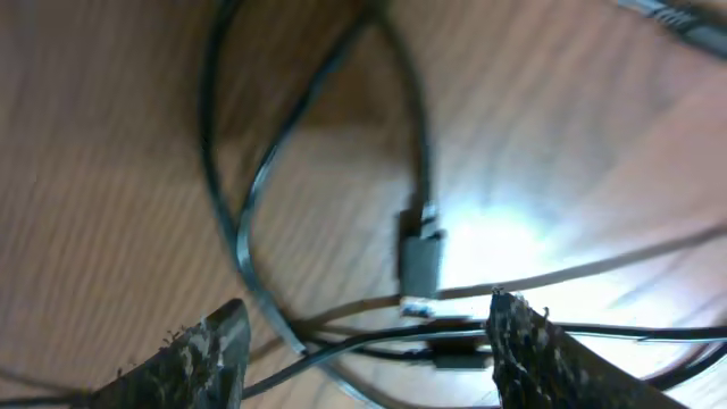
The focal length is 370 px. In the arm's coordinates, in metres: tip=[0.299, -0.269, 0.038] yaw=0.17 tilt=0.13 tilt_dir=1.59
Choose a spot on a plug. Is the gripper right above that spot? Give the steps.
Plug: pixel (420, 261)
Where the gripper would land: (357, 255)
Error right in the picture ≈ 0.023 m
Error up in the picture ≈ -0.001 m
Picture right, in the arm's axes = (cos(yaw), sin(yaw)) = (cos(0.17), sin(0.17)) = (0.986, 0.169)
Picture up, in the arm's axes = (-sin(yaw), cos(yaw)) = (-0.169, 0.986)
Move = error right × picture right + error up × picture up = 0.023 × (0.986, 0.169) + (-0.001) × (-0.169, 0.986) = (0.023, 0.003) m
New position = tip + move = (0.299, -0.269) + (0.023, 0.003) = (0.322, -0.266) m
Distance to move = √(0.023² + 0.003²) = 0.023 m
Lined up (within 0.02 m)? 0.023 ≥ 0.02, so no
